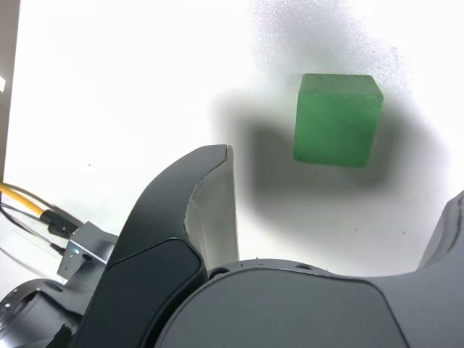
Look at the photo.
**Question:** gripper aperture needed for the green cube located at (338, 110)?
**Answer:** 39 mm.

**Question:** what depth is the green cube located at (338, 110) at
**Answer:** 139 mm.

